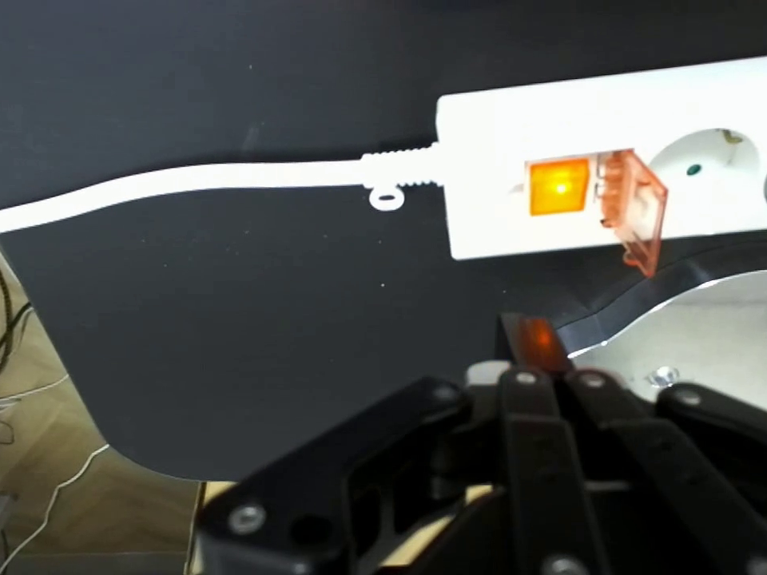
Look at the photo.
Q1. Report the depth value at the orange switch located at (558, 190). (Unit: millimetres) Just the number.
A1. 202

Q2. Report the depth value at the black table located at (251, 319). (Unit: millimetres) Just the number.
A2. 292

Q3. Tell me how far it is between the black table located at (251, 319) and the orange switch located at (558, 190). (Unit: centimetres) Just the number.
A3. 16.7

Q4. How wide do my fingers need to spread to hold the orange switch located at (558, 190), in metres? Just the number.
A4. 0.020

